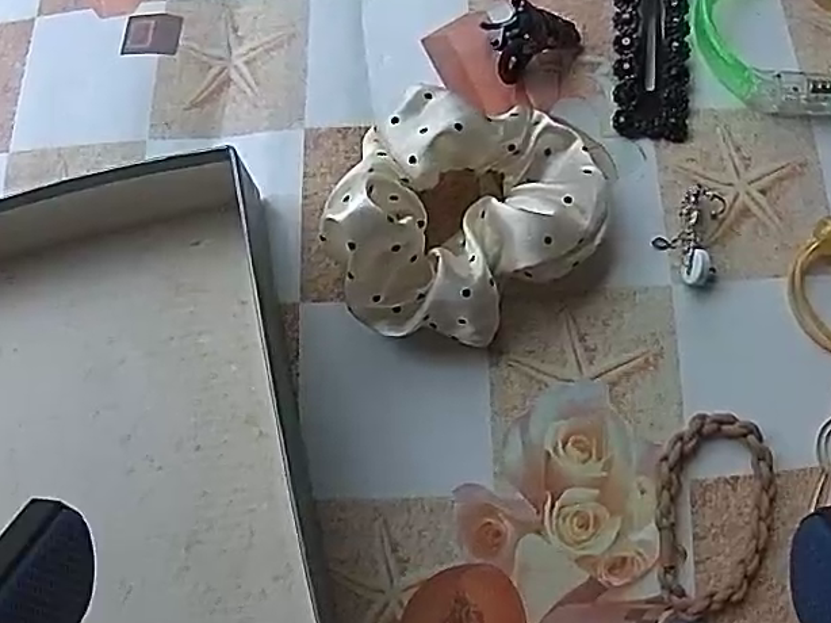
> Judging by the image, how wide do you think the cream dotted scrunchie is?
6.6 cm or so.
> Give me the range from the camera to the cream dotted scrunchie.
I'd say 25.9 cm.
